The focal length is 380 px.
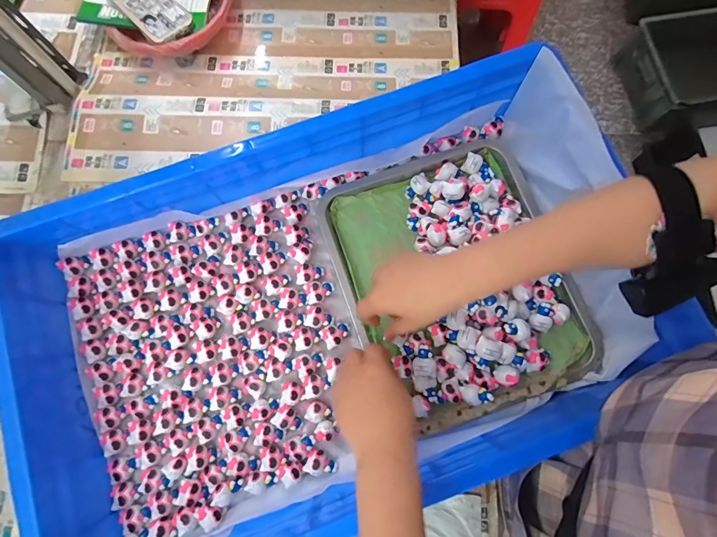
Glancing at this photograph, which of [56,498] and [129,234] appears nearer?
[56,498]

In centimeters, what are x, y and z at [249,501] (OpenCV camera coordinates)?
(-11.9, 25.3, 41.1)

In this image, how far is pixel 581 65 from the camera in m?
1.439

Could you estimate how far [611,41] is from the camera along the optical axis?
4.595 ft

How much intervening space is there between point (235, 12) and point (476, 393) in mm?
695

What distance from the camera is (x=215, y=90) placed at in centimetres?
59.4

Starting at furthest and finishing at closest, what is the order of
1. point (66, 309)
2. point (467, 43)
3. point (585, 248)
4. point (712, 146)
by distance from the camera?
point (467, 43) > point (712, 146) > point (66, 309) > point (585, 248)

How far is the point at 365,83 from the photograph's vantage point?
599 mm

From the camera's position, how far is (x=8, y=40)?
0.486 meters

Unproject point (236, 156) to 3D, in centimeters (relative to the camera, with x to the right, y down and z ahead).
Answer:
(-13.3, -12.3, 41.3)

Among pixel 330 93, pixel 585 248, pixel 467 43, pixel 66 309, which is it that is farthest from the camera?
pixel 467 43

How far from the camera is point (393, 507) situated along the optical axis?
27.5 centimetres

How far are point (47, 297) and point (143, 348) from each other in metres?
0.124

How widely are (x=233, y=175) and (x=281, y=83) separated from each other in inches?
10.23

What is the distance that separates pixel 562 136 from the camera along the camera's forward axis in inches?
16.77

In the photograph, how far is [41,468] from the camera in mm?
358

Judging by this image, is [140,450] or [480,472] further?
[140,450]

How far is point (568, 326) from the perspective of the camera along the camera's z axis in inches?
17.59

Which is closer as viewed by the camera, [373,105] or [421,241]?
[373,105]

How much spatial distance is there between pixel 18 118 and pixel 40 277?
0.294 metres

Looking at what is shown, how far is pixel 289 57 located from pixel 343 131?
29.0cm

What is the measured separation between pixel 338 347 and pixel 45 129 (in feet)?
1.787

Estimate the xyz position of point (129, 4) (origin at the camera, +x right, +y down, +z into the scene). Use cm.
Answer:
(-35.5, -41.0, 58.6)
